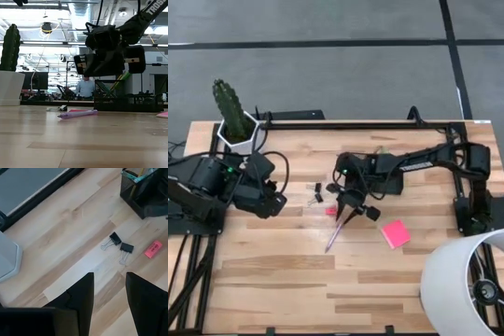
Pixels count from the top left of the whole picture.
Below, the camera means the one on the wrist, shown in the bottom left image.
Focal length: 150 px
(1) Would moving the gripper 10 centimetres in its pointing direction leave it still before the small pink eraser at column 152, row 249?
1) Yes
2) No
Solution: 1
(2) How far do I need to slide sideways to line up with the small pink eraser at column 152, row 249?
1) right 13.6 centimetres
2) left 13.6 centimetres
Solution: 1
